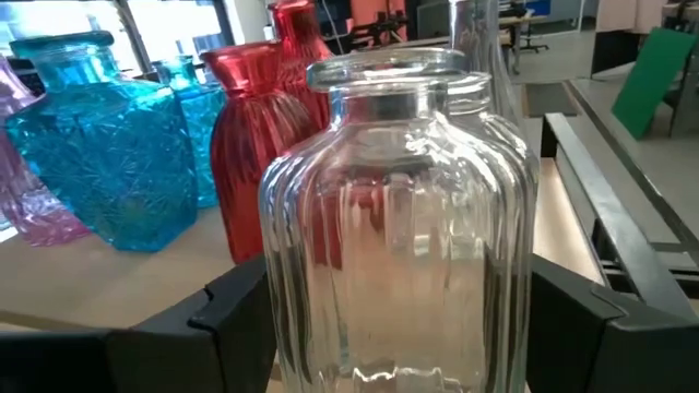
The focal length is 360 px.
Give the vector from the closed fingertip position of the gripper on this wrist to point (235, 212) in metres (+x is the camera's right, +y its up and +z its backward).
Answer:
(-0.073, 0.011, -0.074)

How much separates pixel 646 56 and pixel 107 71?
3791 millimetres

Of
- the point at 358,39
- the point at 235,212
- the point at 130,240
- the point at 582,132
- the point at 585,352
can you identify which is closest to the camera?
the point at 585,352

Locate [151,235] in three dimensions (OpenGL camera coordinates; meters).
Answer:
(-0.132, -0.025, -0.227)

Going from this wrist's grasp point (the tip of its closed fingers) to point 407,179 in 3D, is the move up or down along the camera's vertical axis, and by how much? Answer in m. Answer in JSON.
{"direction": "up", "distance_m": 0.022}

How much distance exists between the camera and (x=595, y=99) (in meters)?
3.599

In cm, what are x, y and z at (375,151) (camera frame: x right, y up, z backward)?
(0.4, 1.0, -7.7)

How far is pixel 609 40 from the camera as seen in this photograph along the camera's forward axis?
392.9 centimetres

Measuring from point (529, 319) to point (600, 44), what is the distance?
5.164 metres

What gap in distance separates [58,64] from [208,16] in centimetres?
486.7

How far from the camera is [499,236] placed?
2.95 inches

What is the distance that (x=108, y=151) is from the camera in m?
0.197

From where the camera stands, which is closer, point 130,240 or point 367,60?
point 367,60

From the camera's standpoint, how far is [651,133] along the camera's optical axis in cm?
267.8

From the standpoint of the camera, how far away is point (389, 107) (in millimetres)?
79

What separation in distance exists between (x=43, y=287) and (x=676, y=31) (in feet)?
12.036

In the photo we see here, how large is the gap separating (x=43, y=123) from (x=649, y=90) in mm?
3572

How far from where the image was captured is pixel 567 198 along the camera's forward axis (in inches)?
8.24

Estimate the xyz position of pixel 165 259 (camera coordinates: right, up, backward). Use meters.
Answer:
(-0.122, -0.040, -0.225)

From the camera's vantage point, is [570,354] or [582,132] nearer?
[570,354]

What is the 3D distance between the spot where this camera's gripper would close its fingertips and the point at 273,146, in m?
0.090

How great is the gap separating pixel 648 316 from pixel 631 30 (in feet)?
16.146

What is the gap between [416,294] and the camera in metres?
0.075

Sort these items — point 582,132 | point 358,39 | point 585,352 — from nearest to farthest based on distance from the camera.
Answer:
point 585,352 < point 582,132 < point 358,39

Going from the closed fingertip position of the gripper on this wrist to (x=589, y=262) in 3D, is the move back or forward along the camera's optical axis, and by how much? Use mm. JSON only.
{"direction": "forward", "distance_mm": 50}

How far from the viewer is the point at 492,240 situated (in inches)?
2.94

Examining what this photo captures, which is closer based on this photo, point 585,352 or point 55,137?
point 585,352
